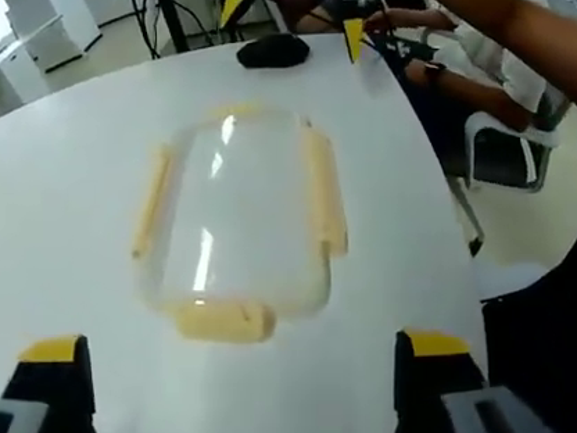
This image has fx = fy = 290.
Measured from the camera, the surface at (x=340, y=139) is 10.6 inches away.
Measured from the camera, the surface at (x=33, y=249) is 8.8 inches away.
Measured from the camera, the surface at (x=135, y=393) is 6.1 inches away.
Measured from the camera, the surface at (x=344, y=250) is 8.2 inches away.
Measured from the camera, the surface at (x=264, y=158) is 10.2 inches away.
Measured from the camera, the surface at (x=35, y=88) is 67.0 inches away.
